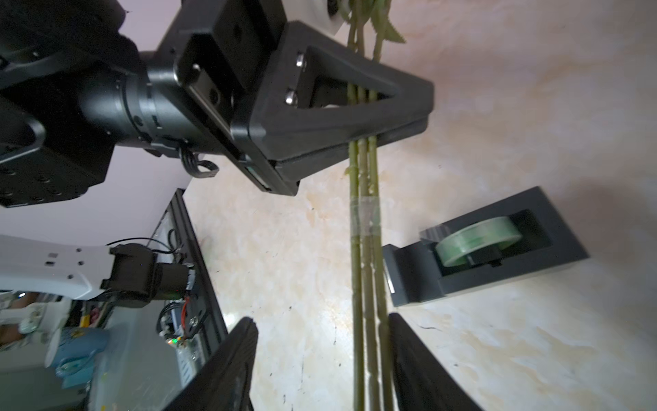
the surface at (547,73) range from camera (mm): 204
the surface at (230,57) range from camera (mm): 93
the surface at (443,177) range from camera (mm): 232
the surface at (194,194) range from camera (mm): 597
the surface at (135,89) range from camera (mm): 121
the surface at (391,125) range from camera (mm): 106
